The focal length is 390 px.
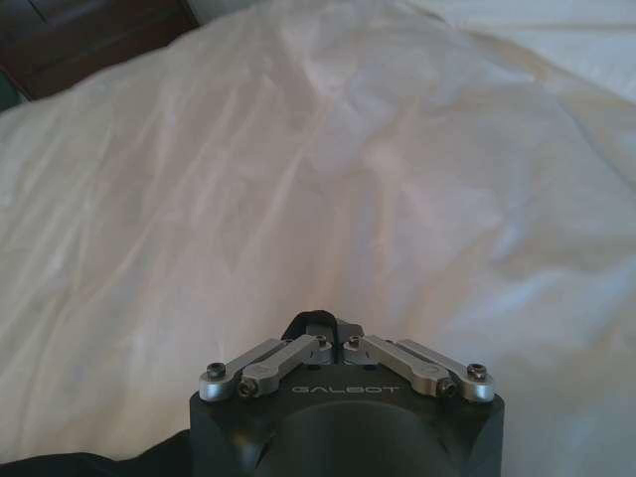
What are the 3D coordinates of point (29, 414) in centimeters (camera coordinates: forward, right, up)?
(33.5, -24.7, -15.0)

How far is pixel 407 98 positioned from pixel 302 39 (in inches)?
14.29

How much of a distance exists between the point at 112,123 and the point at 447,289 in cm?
72.6

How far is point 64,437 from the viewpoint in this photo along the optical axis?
1.025 feet

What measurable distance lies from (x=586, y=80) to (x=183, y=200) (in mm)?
484

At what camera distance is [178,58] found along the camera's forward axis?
0.944m

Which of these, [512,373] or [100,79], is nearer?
[512,373]

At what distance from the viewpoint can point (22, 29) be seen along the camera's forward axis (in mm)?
2146

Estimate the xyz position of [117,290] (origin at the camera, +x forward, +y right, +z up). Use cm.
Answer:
(41.8, -21.1, -5.3)

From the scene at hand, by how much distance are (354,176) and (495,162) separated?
0.458ft

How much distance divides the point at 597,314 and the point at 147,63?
1.124m

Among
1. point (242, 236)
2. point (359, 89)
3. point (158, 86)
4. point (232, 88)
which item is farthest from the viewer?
point (158, 86)

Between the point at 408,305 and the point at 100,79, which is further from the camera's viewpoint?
the point at 100,79

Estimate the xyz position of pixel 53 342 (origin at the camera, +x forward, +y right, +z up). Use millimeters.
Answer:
(389, -263, -102)

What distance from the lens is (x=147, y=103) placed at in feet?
2.578

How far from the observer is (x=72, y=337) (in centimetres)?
38.8

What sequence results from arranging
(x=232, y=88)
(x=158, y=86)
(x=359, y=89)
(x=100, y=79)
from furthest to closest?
(x=100, y=79), (x=158, y=86), (x=232, y=88), (x=359, y=89)

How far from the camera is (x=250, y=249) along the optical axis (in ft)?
1.285

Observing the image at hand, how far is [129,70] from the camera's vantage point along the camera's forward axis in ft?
3.313

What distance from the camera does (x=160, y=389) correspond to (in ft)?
1.039

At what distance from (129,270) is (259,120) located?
0.938 feet

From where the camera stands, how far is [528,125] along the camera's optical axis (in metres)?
0.392

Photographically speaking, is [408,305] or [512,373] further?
[408,305]
